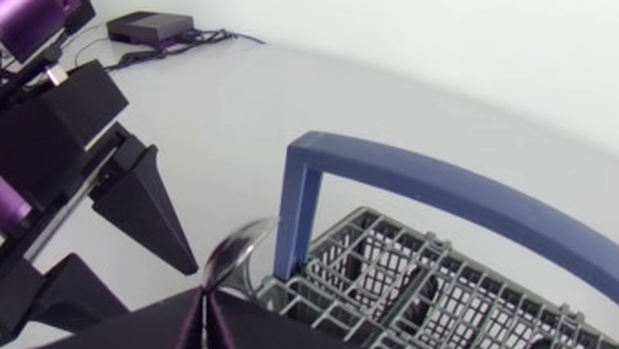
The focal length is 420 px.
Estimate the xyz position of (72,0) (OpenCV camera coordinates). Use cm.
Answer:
(-11.0, -8.7, 16.5)

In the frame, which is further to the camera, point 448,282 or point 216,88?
point 216,88

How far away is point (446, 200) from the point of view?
0.430ft

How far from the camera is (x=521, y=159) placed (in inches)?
21.55

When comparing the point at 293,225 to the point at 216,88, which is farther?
the point at 216,88

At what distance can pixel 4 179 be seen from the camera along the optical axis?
144 mm

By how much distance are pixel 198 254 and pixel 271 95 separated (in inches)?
14.47

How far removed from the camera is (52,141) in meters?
0.134

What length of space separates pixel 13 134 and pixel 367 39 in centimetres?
72.3

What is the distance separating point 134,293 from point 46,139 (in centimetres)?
25.6

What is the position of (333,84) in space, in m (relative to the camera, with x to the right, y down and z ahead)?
(0.046, -0.157, 0.728)

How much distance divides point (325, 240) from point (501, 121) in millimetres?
515

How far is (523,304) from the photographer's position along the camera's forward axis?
0.214m

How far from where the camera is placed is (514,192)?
127mm

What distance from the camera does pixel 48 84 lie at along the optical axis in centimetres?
14.1

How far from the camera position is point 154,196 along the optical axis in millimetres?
228

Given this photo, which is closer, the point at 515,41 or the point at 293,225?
the point at 293,225

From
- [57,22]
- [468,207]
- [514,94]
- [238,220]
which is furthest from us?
[514,94]

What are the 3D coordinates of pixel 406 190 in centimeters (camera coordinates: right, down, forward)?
(3.3, 0.5, 14.0)

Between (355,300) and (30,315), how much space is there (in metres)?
0.158

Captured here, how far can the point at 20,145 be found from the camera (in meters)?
0.135

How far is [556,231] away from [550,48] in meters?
0.601

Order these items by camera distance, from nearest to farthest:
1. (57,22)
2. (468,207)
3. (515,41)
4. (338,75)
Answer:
(468,207), (57,22), (515,41), (338,75)
